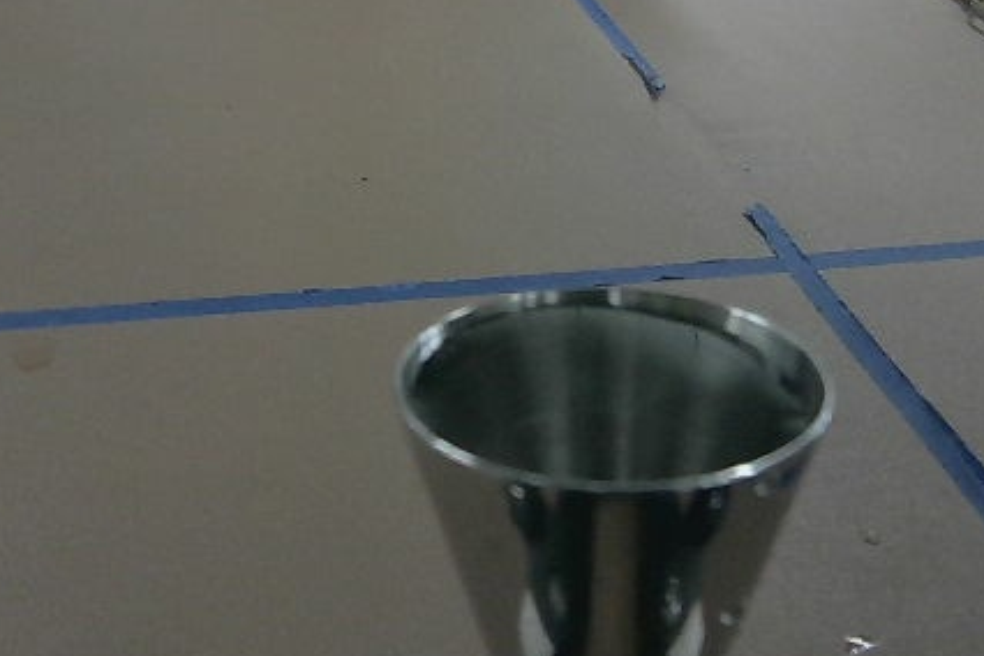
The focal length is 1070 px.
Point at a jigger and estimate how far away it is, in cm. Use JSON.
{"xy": [592, 560], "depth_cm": 14.9}
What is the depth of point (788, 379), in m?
0.172
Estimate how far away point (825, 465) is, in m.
0.284
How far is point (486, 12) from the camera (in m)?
0.609
